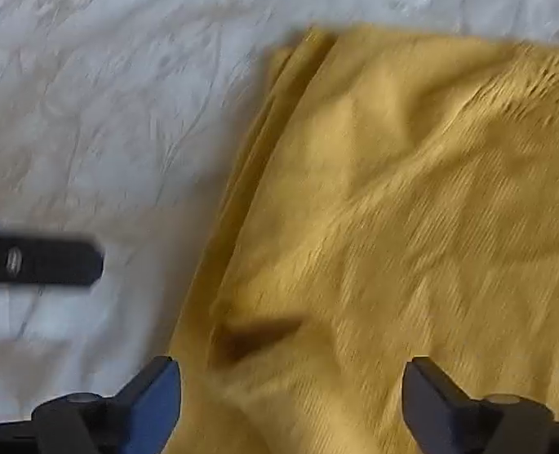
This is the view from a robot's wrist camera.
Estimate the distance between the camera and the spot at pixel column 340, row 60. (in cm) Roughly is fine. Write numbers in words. Twenty-six centimetres
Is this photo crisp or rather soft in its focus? It is rather soft, with fine details looking blurred.
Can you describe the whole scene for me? A mustard-yellow piece of fabric lies folded and wrinkled on a pale, creased surface. Dark gripper fingers poke in along the bottom edge, and a black object juts in from the left.
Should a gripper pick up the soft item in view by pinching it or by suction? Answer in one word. Pinching
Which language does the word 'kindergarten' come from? German
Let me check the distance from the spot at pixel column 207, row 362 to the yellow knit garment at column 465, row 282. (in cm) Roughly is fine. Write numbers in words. Ten centimetres
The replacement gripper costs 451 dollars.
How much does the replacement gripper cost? 451 dollars
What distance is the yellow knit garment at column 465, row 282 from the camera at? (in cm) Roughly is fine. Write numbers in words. Twenty centimetres
